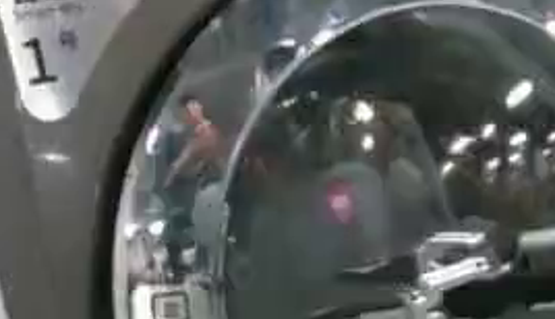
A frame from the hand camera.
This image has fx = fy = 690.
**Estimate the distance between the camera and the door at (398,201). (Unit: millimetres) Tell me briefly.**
Somewhere near 562 mm.

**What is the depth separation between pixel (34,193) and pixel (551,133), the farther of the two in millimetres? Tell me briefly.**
Roughly 85 mm.

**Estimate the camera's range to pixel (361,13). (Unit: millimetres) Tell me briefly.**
545 mm or so.

